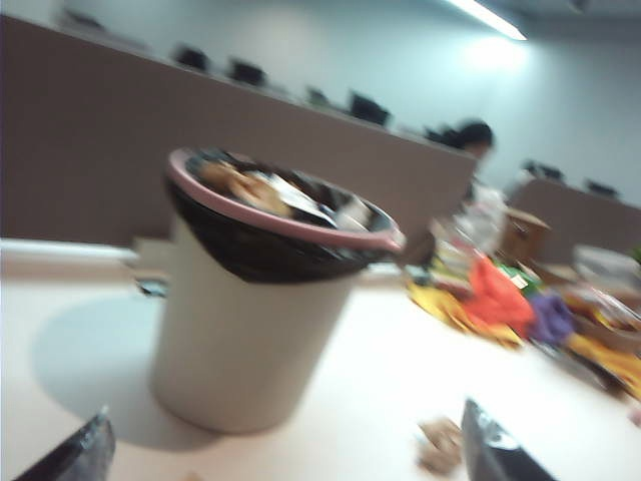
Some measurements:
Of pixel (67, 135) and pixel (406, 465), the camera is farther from pixel (67, 135).
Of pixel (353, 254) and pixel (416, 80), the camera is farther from pixel (416, 80).
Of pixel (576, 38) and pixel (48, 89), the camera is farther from pixel (576, 38).
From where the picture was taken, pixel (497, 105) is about 4.406 metres away.
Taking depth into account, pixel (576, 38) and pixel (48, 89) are 4.363 metres apart.
